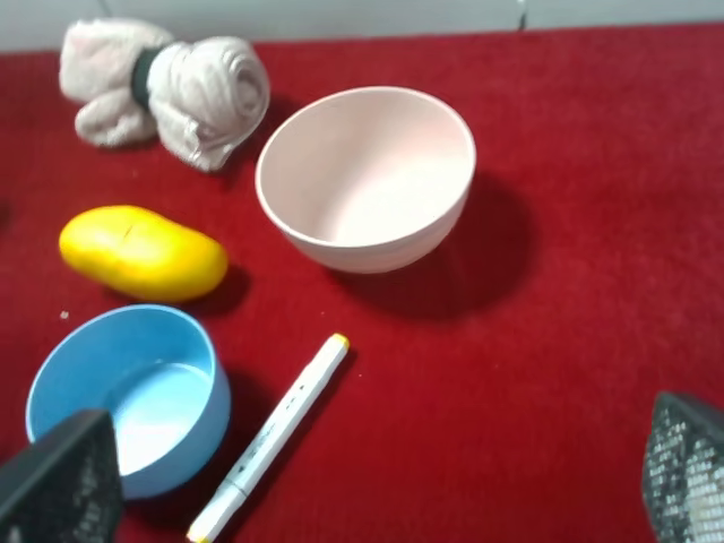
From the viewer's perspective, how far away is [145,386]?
46.2 centimetres

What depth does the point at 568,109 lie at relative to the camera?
56.6 cm

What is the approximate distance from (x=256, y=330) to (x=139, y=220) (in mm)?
112

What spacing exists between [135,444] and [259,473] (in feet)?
0.29

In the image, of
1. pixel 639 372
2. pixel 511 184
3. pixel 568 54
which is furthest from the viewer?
pixel 568 54

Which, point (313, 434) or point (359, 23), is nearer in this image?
point (313, 434)

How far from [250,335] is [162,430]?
84 mm

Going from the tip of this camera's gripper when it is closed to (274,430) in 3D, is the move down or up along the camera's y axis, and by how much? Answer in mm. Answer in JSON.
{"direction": "down", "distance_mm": 66}

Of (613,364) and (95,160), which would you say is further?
(95,160)

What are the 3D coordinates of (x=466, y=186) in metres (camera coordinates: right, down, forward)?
(0.064, -0.054, 0.435)

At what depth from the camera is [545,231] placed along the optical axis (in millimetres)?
497

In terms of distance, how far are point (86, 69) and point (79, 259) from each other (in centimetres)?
19.9

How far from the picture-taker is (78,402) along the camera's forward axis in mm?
437

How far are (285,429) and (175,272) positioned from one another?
13.3cm

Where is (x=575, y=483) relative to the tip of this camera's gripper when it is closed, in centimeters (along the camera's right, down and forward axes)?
(11.6, 9.0, 27.2)

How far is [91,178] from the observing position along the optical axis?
59.5 centimetres

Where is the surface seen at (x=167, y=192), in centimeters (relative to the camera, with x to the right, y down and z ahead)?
(-16.3, -6.5, 57.3)

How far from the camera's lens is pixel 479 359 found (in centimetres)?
44.5

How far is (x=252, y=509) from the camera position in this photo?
40.8cm

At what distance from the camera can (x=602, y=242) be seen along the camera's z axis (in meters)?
0.48

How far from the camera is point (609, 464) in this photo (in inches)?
15.57

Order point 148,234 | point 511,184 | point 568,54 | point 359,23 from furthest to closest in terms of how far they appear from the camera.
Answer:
point 359,23 > point 568,54 > point 511,184 > point 148,234

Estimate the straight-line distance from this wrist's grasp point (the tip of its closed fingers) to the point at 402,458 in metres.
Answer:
0.30

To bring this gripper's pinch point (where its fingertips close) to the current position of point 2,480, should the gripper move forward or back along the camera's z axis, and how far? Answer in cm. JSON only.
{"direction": "back", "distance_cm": 2.9}

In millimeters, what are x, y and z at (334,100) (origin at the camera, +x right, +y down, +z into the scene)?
(-22, -126, 505)

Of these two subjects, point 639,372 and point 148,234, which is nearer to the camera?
point 639,372

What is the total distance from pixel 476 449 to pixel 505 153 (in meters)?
0.24
